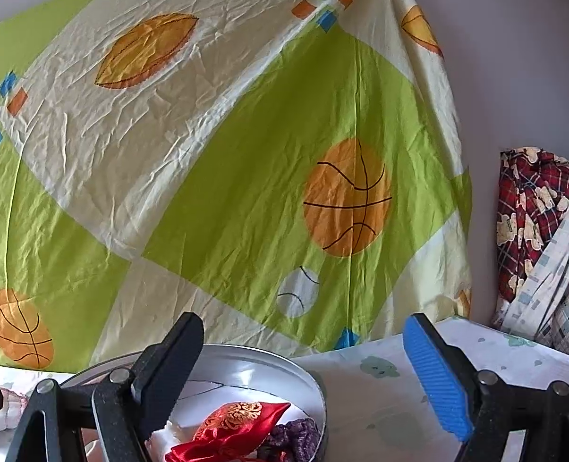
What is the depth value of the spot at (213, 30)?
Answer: ~33.6 centimetres
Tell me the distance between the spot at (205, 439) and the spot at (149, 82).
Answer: ~40.0 centimetres
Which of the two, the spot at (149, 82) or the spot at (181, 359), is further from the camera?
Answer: the spot at (149, 82)
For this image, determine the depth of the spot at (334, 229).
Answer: ~39.5 centimetres
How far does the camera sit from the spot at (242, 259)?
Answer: ~38.3 centimetres
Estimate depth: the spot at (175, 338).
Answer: ~9.3 centimetres
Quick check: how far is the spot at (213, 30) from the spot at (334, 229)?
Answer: ~34.1 centimetres
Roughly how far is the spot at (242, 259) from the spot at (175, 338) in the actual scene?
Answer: ~29.1 centimetres
